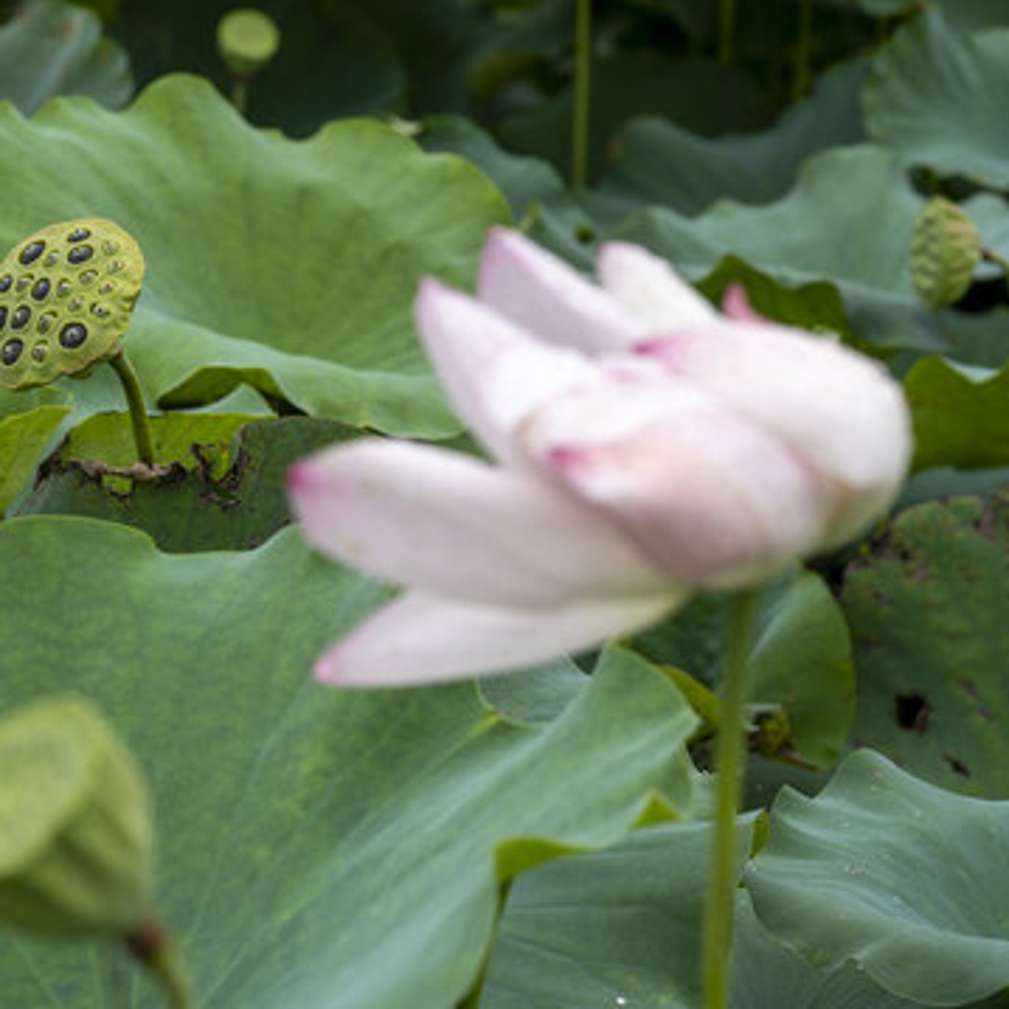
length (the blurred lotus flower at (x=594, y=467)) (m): 0.19
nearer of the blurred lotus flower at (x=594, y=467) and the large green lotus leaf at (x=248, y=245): blurred lotus flower
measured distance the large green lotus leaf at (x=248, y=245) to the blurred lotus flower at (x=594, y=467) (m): 1.21
